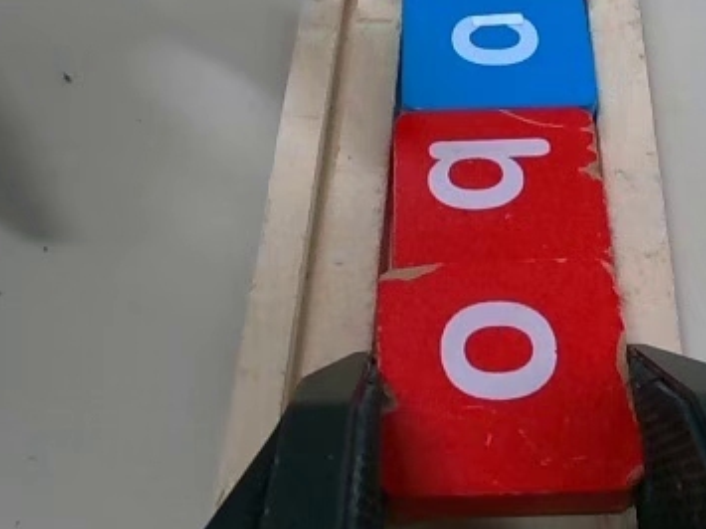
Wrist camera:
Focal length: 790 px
Query: Please report the distance between the lens and the wooden tray seen at x=305, y=215. Give it in inches. No need to be exact.
Result: 5 inches
Query: Please report the distance between the lens and point x=58, y=400. Give it in inches. No need to be exact.
Result: 5 inches
Query: Please report the distance between the lens and point x=158, y=154. Give it in inches. No need to be exact.
Result: 5 inches
Query: Please report the distance between the lens and point x=565, y=414. Give it in inches. No need to be exact.
Result: 3 inches
Query: Please report the distance between the lens and point x=382, y=24. Give it in inches. No need to be exact.
Result: 6 inches
Query: Please report the distance between the lens and point x=327, y=416. Give it in inches. No need to be exact.
Result: 3 inches
Query: Identify the one closer to the camera: point x=150, y=231 or point x=90, y=58.
Result: point x=150, y=231
Query: Please determine how far apart point x=565, y=414 and the wooden tray seen at x=305, y=215 are. Give it in inches. No need to be exact.
Result: 2 inches
